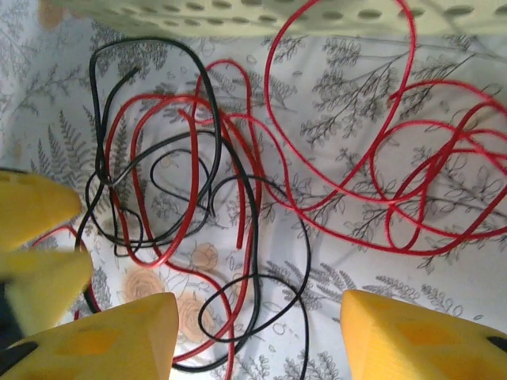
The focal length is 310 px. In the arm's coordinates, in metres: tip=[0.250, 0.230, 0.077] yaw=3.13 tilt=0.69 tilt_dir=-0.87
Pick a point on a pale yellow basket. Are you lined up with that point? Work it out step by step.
Pale yellow basket: at (138, 17)
Where the gripper would land if lowered vertically: (321, 270)
Error right in the picture: about -0.084 m
Error up in the picture: about 0.134 m
Picture right, in the arm's axes = (cos(yaw), sin(yaw)) = (cos(3.13), sin(3.13)) = (-1.000, 0.012)
Picture up, in the arm's axes = (-sin(yaw), cos(yaw)) = (-0.012, -1.000)
Move = error right * picture right + error up * picture up = -0.084 * (-1.000, 0.012) + 0.134 * (-0.012, -1.000) = (0.082, -0.135) m
Target = tip + move = (0.250, 0.230) + (0.082, -0.135) = (0.332, 0.095) m
Length of the move = sqrt(0.082^2 + (-0.135)^2) = 0.158 m
Lined up (within 0.02 m)? 0.158 >= 0.02, so no
